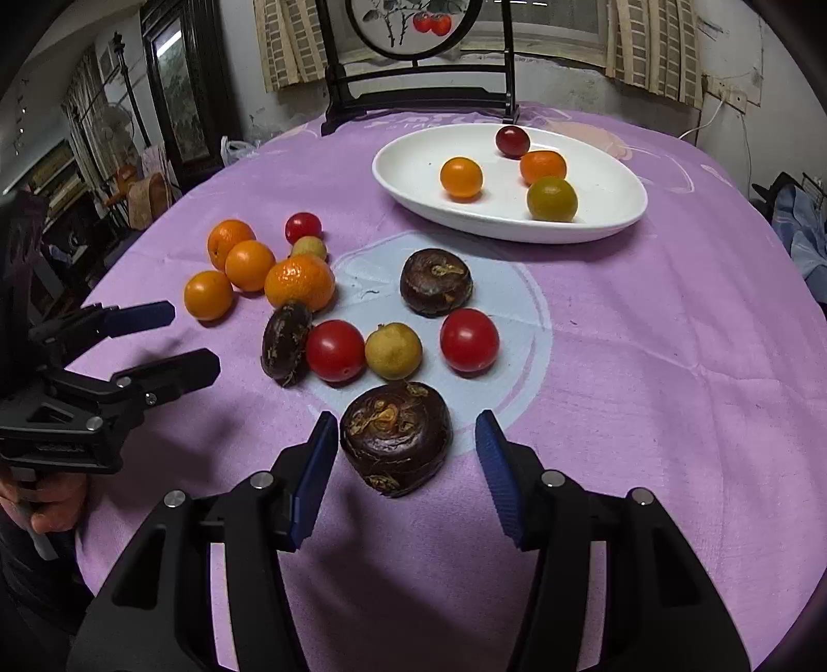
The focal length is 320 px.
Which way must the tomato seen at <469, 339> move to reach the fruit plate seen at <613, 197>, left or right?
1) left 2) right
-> 2
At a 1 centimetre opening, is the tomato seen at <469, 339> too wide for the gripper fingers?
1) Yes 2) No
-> 1
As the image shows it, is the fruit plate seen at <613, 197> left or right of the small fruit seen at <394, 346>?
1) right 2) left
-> 1
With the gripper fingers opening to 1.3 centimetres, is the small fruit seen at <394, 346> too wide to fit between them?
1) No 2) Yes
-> 2
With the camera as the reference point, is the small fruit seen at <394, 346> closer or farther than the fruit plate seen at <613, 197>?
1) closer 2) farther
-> 1
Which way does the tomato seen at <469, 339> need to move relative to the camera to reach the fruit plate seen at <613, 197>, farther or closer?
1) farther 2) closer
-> 1
